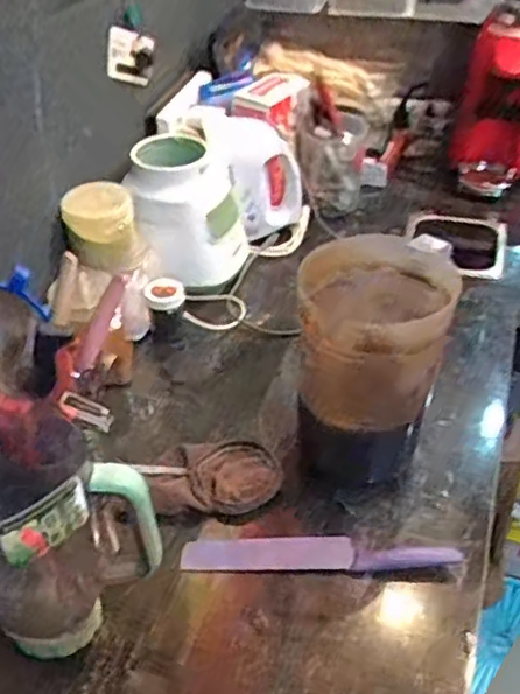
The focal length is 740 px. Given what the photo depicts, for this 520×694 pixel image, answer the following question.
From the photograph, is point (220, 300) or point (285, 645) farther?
point (220, 300)

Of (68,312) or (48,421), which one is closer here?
(48,421)

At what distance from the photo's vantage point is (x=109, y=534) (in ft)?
2.12

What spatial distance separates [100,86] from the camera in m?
1.04

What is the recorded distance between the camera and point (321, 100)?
4.432 ft

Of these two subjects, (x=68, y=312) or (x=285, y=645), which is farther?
(x=68, y=312)

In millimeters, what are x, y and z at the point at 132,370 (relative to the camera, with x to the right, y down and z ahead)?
(-174, 34, 1001)

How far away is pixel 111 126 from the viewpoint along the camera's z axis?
41.27 inches

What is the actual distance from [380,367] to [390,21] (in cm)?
98.4

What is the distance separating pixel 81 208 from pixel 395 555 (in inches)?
22.90

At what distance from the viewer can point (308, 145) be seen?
1.27 meters

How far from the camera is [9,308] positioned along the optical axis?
0.75 metres

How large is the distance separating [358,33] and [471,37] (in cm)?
20.7

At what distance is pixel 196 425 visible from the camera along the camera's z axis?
0.97 metres

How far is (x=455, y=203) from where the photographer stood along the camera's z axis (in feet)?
4.70

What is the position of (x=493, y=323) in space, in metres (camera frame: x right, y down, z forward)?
(0.334, -0.028, 1.095)

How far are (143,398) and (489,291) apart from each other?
1.734ft

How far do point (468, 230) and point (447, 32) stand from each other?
399mm

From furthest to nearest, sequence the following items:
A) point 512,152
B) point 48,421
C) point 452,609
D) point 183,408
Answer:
point 512,152 > point 183,408 > point 452,609 > point 48,421

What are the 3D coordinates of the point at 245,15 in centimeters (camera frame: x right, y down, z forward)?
(-3.0, -59.3, 147.2)

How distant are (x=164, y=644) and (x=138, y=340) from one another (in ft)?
1.63

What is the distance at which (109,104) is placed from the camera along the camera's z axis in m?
1.05

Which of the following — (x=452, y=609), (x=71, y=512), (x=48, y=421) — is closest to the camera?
(x=71, y=512)
